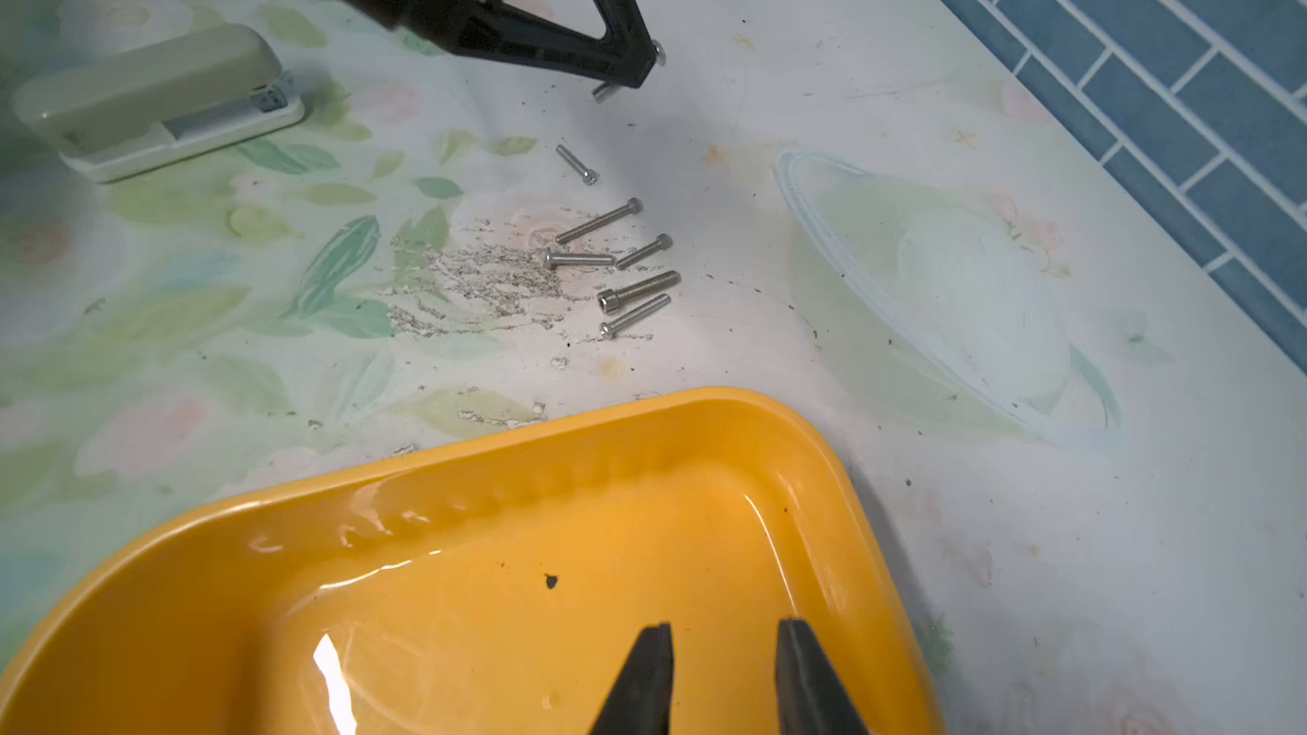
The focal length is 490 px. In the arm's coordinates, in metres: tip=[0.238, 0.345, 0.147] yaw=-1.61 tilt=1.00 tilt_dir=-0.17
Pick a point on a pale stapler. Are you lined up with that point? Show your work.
Pale stapler: at (160, 101)
Spot straight below the gripper: (652, 655)
Gap right in the image ≈ -0.268 m
Gap up in the image ≈ 0.226 m
Image right, in the arm's axes = (cos(yaw), sin(yaw)) = (cos(-1.61), sin(-1.61)) = (-0.039, -0.999)
Image up, in the arm's axes = (-sin(yaw), cos(yaw)) = (0.999, -0.039)
Move = gap right × image right + gap up × image up = -0.268 × (-0.039, -0.999) + 0.226 × (0.999, -0.039) = (0.236, 0.259) m
New position = tip + move = (0.238, 0.345) + (0.236, 0.259) = (0.474, 0.604) m
Length of the move = √(0.236² + 0.259²) = 0.350 m
Lined up (within 0.02 m)? 0.350 ≥ 0.02, so no
